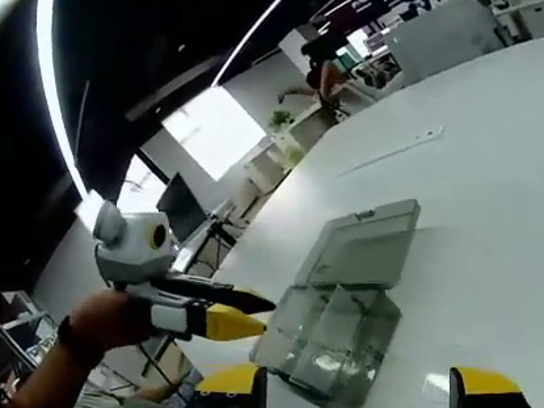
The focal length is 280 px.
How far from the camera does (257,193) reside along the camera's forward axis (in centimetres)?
528.6

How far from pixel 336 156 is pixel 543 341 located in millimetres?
822

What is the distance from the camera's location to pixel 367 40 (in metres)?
2.627

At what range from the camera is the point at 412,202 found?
29.0 cm

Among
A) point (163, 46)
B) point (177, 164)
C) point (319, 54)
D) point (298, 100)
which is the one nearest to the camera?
point (163, 46)

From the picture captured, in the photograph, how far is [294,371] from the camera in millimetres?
225

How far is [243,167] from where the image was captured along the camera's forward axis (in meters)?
5.274

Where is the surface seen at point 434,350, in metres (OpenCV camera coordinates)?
(0.132, 0.123, 0.178)

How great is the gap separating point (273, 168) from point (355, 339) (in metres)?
4.841

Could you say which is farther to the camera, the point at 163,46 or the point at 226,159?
the point at 226,159

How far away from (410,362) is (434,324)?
0.042 meters

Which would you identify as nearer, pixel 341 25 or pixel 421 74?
pixel 421 74

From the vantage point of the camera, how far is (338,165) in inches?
30.61

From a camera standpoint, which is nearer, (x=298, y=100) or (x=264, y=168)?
(x=264, y=168)

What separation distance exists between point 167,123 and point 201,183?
1363mm

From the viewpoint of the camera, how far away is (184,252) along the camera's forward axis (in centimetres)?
115.9

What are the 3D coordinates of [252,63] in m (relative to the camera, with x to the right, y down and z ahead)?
(-0.620, -3.126, 5.658)

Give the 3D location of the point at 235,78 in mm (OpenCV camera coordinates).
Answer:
(-930, -2698, 5535)

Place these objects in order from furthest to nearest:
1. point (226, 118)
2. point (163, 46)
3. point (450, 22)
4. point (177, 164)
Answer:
point (226, 118), point (177, 164), point (163, 46), point (450, 22)

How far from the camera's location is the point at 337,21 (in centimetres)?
251.1

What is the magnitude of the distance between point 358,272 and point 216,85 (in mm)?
5832

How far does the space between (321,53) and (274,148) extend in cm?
184.0

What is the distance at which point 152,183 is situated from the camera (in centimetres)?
437.7
